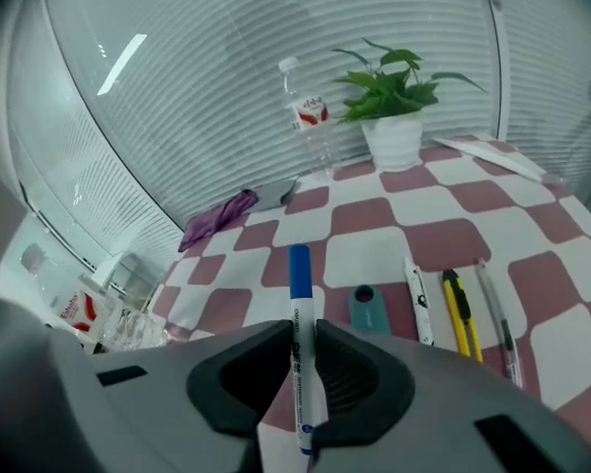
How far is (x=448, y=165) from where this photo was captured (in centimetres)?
20.8

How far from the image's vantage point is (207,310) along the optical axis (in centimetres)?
21.4

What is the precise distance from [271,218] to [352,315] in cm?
23.1

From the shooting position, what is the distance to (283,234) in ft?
0.856

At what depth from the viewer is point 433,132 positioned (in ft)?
0.948

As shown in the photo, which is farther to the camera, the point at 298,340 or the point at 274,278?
the point at 274,278

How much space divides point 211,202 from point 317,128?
17.11 inches

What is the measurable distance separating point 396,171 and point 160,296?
528 mm

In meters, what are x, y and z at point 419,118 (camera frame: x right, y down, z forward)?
(0.178, -0.173, 0.178)

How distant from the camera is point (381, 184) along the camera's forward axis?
0.246 meters

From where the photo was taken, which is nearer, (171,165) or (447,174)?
(447,174)

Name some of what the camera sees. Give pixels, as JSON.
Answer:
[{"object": "checked table", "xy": [475, 195]}, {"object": "yellow cutter", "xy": [462, 312]}]

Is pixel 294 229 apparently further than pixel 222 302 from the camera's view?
Yes

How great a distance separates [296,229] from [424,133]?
15.08 inches

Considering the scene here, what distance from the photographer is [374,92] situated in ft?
0.593

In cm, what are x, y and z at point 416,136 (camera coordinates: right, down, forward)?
(18.3, -15.4, 19.8)

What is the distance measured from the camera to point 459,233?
134mm

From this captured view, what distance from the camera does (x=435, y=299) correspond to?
4.34 inches
